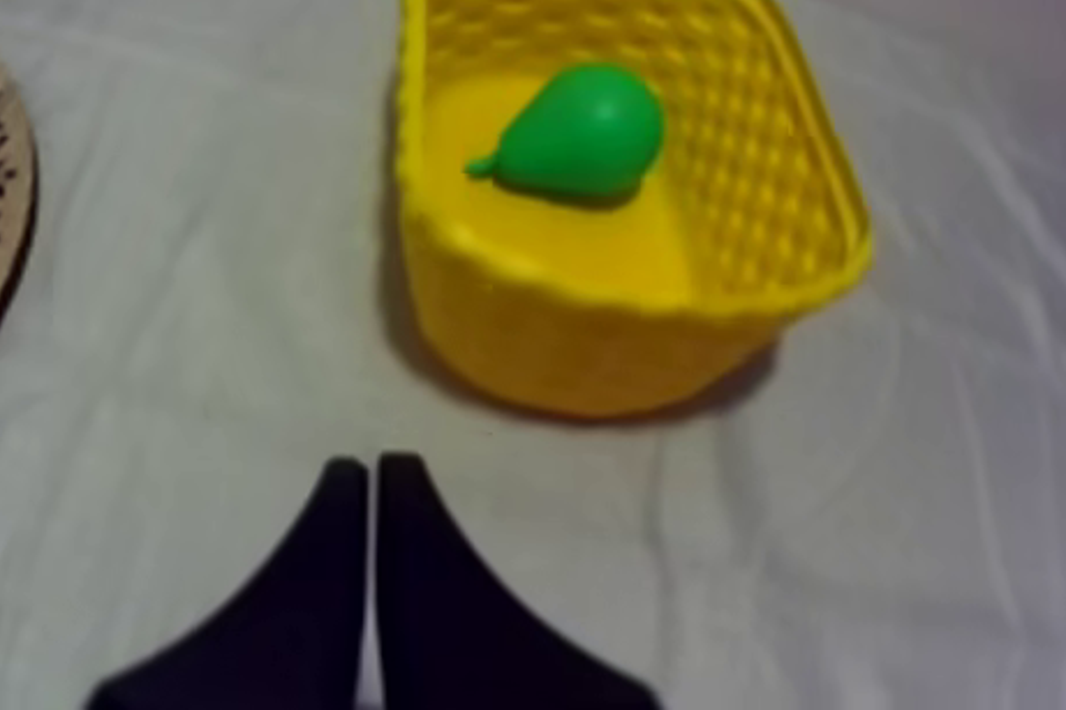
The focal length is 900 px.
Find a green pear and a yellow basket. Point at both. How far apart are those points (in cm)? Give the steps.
Green pear: pixel (579, 149), depth ≈ 39.3 cm
Yellow basket: pixel (595, 311), depth ≈ 26.6 cm
Gap across the image ≈ 7.0 cm
Depth gap = 39.3 - 26.6 = 12.7 cm
Distance = √(gap across the image² + depth gap²) = √(7.0² + 12.7²) = 14.5 cm
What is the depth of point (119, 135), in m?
0.402
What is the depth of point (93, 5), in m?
0.450
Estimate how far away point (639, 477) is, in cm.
34.1
